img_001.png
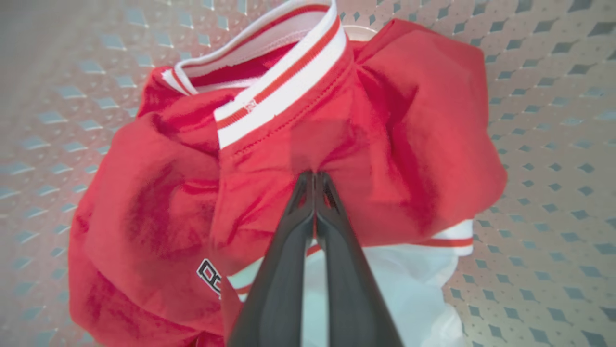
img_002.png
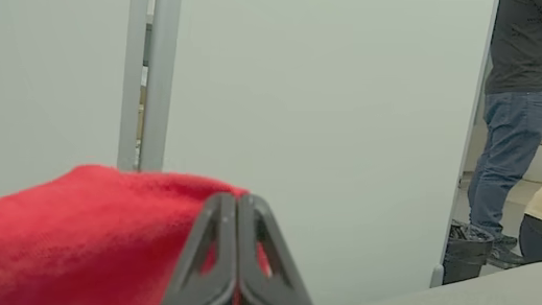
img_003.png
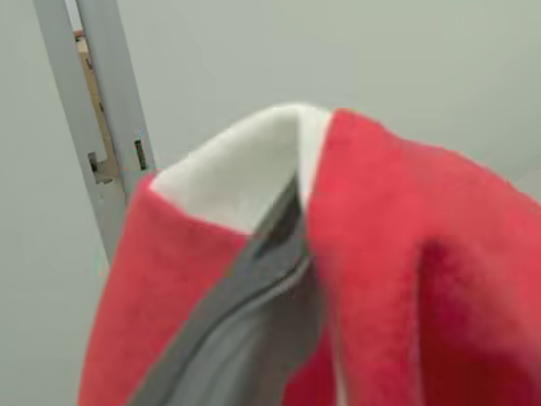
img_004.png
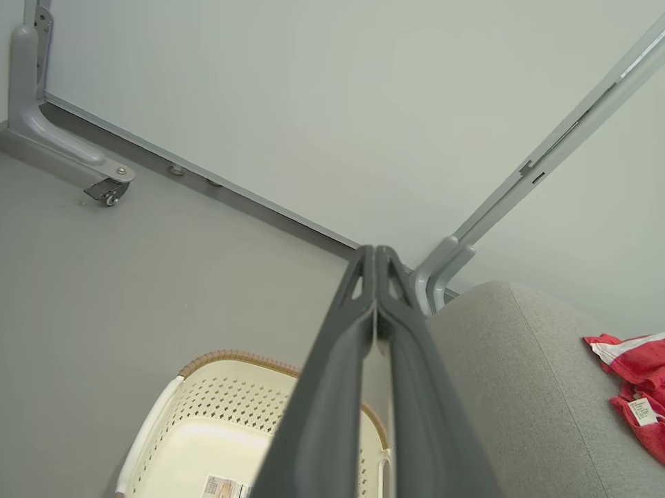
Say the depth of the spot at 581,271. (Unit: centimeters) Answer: ~94.2 cm.
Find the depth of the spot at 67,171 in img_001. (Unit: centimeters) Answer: ~10.0 cm.
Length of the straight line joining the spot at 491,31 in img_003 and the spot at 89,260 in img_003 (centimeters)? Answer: ~84.6 cm.
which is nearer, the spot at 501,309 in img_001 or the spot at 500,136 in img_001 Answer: The spot at 501,309 in img_001.
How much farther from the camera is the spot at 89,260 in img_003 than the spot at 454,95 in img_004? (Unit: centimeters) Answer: 12.5 cm.
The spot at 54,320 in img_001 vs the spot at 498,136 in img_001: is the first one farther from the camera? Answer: Nope.
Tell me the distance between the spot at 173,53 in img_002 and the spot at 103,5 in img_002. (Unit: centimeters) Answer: ~13.2 cm.
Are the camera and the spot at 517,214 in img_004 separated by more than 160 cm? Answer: Nope.
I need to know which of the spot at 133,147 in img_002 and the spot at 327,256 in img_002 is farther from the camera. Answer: The spot at 327,256 in img_002.
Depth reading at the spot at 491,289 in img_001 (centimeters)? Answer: ~13.9 cm.
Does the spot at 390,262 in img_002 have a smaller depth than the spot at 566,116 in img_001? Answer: Nope.
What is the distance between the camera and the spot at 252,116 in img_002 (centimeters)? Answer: ~92.7 cm.
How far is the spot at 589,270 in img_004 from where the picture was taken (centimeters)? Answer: ~93.7 cm.
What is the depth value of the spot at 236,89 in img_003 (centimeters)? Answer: ~86.7 cm.
